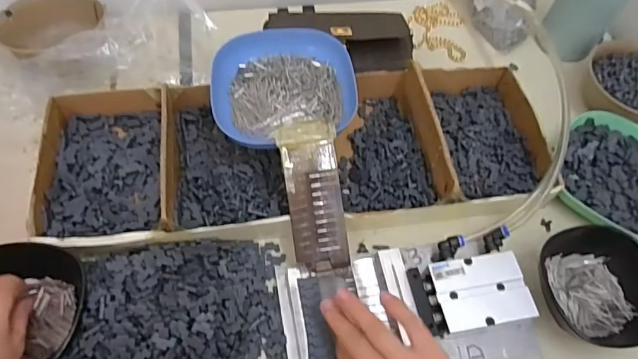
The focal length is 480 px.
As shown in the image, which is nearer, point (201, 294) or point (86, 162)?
point (201, 294)

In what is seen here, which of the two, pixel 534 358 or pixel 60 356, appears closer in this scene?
pixel 60 356

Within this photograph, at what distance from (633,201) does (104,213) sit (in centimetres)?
54.1

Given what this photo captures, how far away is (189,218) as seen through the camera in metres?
0.44

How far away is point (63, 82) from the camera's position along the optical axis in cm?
52.9

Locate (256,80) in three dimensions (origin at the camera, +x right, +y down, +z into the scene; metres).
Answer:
(-0.066, -0.104, 0.501)

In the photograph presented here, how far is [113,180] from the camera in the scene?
0.48m

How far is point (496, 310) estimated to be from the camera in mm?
414

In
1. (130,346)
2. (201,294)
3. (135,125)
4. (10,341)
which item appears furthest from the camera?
(135,125)

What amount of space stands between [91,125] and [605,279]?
21.38 inches

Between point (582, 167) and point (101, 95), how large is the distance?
52.7 centimetres

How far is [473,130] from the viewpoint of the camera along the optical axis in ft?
1.77

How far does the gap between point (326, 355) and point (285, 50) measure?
318mm

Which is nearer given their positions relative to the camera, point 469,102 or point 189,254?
point 189,254

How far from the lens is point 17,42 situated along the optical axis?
536 mm

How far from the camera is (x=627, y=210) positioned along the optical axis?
49.9 cm

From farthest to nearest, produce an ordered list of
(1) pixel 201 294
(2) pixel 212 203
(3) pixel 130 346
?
(2) pixel 212 203 > (1) pixel 201 294 > (3) pixel 130 346

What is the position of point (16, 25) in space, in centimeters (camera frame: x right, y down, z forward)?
(-33.8, -17.2, 53.3)

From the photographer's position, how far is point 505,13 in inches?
23.20

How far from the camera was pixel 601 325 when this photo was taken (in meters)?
0.43

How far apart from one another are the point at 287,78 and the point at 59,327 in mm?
314

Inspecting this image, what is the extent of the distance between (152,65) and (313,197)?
28.3 cm

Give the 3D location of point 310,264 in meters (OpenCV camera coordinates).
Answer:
(-0.008, 0.077, 0.432)
